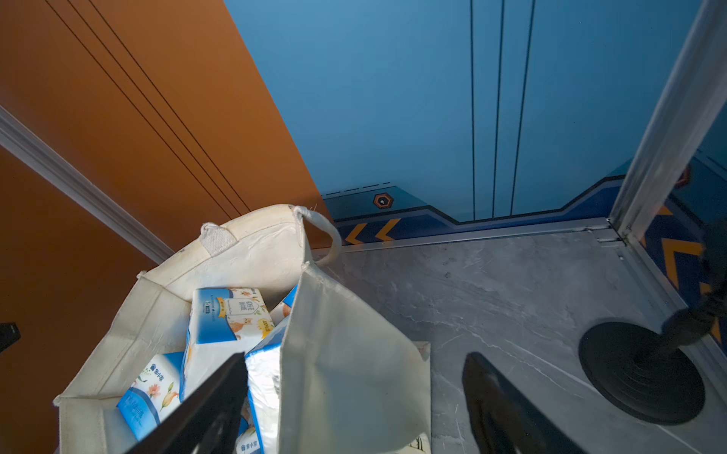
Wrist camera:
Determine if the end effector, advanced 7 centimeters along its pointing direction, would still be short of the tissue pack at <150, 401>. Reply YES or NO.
YES

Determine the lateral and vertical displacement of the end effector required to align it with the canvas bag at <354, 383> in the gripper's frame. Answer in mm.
left 3 millimeters / down 169 millimeters

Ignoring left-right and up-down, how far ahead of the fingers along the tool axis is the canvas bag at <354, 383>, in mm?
104 millimeters

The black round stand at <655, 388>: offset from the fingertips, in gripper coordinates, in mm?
right 365 millimeters / down 222 millimeters / forward 135 millimeters

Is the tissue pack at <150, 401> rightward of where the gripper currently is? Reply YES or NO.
NO

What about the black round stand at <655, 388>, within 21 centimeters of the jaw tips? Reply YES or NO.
NO

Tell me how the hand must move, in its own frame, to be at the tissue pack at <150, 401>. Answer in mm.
left 229 millimeters / down 202 millimeters / forward 105 millimeters

